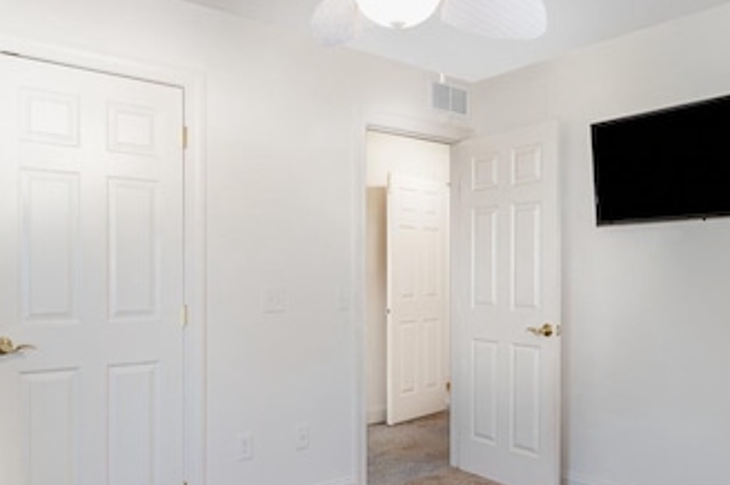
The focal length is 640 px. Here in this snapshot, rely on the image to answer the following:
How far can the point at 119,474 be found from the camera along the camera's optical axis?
2755mm

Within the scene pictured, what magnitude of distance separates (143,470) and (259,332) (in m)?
0.82

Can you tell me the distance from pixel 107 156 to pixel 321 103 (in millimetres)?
1151

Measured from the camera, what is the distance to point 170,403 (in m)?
2.90

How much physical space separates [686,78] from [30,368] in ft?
10.6

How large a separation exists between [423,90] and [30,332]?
250 centimetres

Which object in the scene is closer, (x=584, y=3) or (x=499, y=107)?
(x=584, y=3)

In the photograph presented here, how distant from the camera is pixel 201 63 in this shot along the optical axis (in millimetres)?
3105

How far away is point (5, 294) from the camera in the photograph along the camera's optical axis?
8.33 feet

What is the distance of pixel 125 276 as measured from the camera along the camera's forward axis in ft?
9.27

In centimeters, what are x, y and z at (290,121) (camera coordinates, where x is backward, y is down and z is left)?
(-336, -61, 38)

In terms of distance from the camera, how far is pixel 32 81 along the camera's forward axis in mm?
2663

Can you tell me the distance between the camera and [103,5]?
287 centimetres

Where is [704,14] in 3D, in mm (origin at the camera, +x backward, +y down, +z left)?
(-3083, -1067, -1611)

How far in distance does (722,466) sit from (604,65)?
6.97 ft

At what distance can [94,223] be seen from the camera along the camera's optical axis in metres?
2.76

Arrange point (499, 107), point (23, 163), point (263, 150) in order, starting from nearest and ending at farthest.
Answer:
point (23, 163) → point (263, 150) → point (499, 107)

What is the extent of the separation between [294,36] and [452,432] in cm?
255

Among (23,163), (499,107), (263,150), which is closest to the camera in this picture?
(23,163)

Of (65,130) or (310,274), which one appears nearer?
(65,130)

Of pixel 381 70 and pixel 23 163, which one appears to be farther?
pixel 381 70

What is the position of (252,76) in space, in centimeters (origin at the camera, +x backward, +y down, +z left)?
(-325, -80, 55)

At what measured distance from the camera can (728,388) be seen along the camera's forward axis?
114 inches
